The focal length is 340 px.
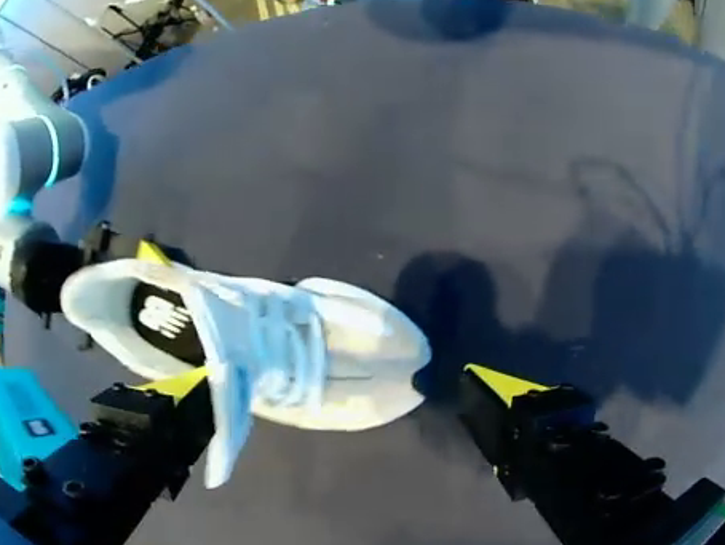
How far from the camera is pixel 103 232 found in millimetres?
255

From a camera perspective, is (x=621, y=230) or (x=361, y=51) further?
(x=361, y=51)

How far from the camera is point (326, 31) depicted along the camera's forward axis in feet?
0.96

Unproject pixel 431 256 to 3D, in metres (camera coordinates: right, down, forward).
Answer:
(0.051, -0.011, 0.243)

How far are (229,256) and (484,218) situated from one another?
22.3 cm

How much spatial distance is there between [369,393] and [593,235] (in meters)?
0.19

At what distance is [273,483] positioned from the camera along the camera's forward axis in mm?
261

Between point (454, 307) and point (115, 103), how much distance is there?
0.61 metres

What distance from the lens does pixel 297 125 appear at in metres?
0.29

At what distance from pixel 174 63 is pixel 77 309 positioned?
0.38 metres

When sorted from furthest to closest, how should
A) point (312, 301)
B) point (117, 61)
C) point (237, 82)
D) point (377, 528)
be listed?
point (117, 61), point (237, 82), point (377, 528), point (312, 301)

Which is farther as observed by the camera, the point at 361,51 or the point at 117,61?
the point at 117,61

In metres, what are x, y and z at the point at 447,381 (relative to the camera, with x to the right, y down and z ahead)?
(0.062, 0.079, 0.230)

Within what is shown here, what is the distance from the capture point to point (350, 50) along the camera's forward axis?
0.28 m

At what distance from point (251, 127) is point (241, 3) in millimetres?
1963

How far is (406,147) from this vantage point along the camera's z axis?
0.26m

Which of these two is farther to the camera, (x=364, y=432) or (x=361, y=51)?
(x=361, y=51)

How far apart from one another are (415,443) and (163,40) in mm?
2579

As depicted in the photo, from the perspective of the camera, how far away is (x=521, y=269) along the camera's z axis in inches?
8.76

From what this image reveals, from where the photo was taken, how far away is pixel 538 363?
21.2 cm

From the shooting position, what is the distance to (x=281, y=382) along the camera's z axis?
176 millimetres

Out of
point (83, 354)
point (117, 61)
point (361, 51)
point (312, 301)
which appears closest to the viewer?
point (312, 301)

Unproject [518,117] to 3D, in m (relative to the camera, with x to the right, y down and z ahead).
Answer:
(0.127, -0.121, 0.230)
